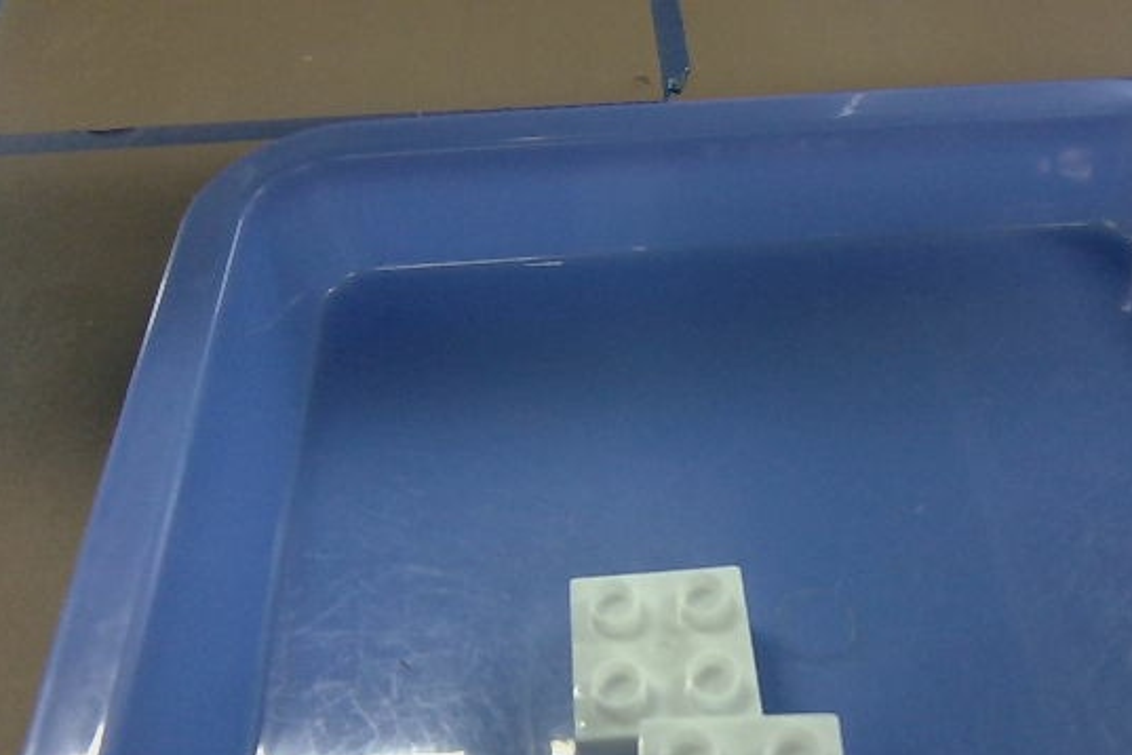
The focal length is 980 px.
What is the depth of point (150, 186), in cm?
28.7
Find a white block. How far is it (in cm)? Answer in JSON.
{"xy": [658, 637], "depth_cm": 17.6}
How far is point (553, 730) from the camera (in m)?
0.186
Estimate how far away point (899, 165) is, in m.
0.255
